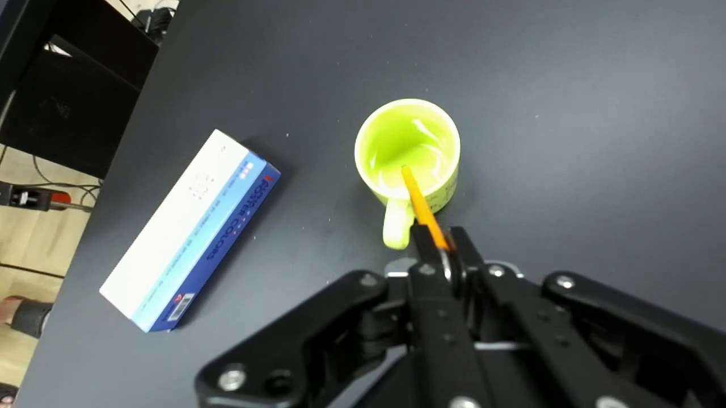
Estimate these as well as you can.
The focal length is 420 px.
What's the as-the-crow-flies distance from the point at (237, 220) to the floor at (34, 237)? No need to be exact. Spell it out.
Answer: fifty-three inches
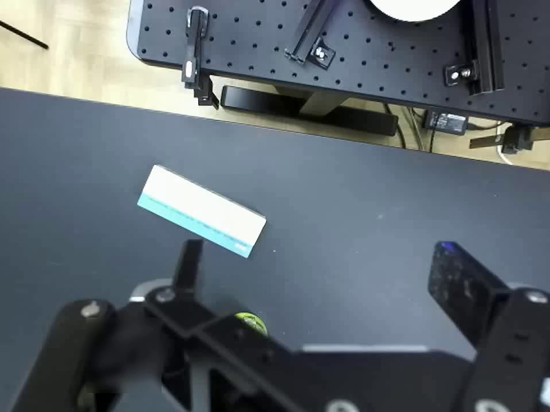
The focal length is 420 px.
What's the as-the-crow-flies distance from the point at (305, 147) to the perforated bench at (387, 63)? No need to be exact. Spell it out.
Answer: seven inches
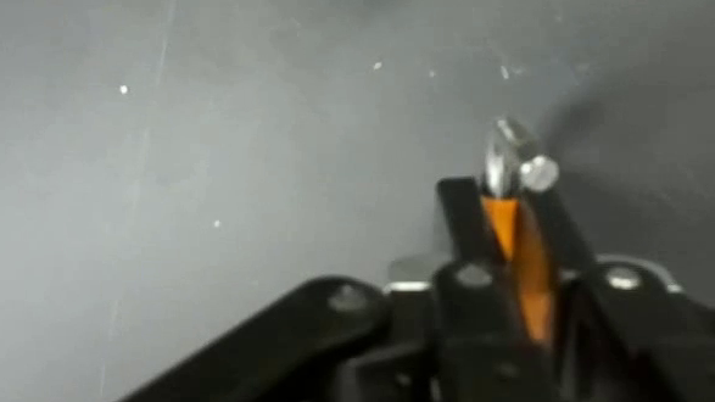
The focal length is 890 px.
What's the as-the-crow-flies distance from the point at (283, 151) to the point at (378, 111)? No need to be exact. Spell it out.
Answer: one inch
